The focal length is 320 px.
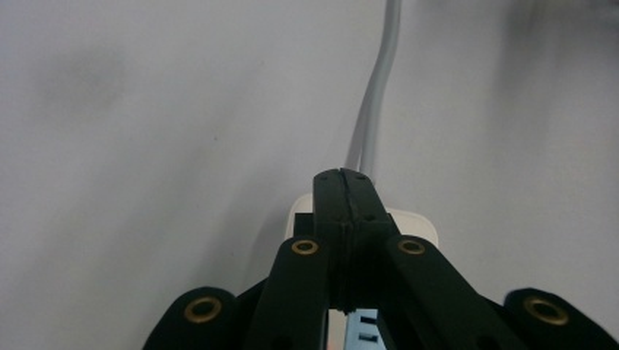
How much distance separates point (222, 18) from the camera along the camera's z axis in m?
0.21

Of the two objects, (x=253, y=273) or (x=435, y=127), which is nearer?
(x=253, y=273)

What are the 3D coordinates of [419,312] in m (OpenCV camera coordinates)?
(0.020, 0.025, 0.057)

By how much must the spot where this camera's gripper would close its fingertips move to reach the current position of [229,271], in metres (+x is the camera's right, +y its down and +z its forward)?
(-0.049, 0.041, 0.044)

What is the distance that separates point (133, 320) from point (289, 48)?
179 millimetres

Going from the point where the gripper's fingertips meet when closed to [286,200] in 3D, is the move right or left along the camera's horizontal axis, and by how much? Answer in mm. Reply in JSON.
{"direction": "left", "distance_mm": 22}

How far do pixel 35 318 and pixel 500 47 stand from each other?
32.6cm

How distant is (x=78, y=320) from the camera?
0.14 meters

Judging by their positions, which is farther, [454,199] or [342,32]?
[342,32]

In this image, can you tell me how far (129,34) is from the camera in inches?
7.88

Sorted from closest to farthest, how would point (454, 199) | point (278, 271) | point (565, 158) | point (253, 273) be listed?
point (278, 271), point (253, 273), point (454, 199), point (565, 158)

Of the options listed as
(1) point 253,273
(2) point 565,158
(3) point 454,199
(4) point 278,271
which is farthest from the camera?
(2) point 565,158

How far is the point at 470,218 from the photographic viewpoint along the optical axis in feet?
0.60

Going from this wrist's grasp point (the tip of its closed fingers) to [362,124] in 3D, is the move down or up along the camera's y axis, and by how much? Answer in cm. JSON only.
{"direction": "up", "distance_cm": 3.9}

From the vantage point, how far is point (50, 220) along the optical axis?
0.508 feet

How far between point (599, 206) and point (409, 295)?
21.3 centimetres

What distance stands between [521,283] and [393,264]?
0.493ft

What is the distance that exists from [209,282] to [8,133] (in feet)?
0.44

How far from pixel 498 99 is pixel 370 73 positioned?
0.09m

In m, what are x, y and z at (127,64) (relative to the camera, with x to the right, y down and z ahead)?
(-0.111, -0.067, 0.192)

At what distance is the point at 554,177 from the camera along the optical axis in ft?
0.66

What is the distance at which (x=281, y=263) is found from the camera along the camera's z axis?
6.7 cm

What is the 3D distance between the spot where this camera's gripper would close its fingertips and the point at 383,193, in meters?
0.08

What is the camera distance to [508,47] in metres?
0.24

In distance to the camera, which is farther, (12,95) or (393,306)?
(12,95)

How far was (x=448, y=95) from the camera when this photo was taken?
21.5cm

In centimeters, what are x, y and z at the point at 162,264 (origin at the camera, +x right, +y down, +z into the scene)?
(-7.2, 4.4, 15.4)
